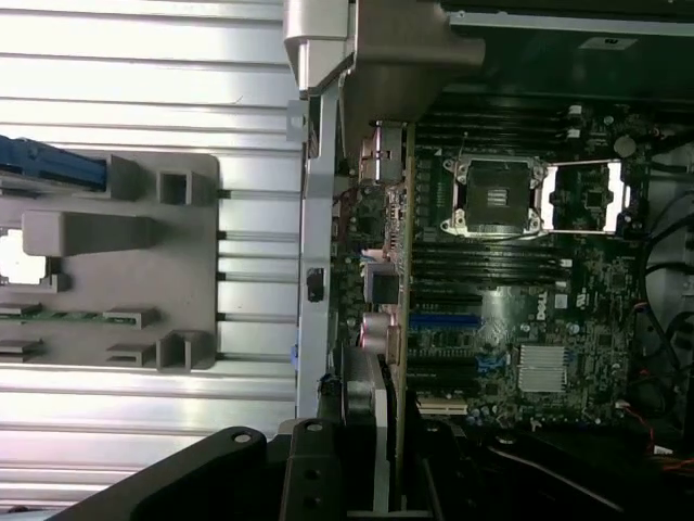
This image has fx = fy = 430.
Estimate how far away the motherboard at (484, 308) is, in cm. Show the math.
Physical size ≈ 29.6 cm
Endpoints: (477, 424), (499, 105)
Size in pixels = √((499 − 477)² + (424 − 105)²) = 320 px
Distance = focal length × physical size / size in pixels = 430 × 29.6 / 320 = 39.8 cm
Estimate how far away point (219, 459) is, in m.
0.090
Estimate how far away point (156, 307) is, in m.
0.412
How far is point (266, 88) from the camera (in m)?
0.400
